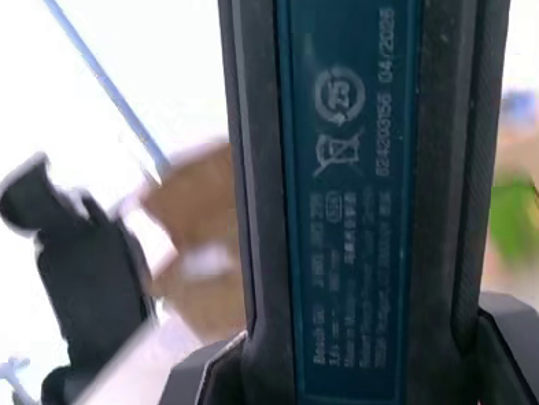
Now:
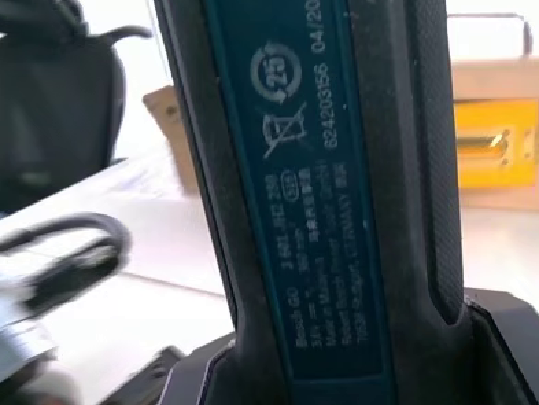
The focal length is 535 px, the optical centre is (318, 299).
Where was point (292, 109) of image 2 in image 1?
moved
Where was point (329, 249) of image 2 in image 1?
moved
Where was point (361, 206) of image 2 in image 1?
moved
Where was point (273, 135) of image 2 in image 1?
moved
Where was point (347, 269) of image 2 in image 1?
moved
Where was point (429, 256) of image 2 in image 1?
on the gripper
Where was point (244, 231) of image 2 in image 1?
on the gripper
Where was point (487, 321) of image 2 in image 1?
on the gripper
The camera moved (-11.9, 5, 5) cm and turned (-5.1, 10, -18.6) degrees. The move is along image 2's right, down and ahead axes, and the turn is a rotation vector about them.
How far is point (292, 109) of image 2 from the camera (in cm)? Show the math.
Same point in image 1: it moved, so can't triangulate
Estimated depth ≈ 6.2 cm
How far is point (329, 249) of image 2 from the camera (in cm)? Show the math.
Same point in image 1: it moved, so can't triangulate
Estimated depth ≈ 6.6 cm
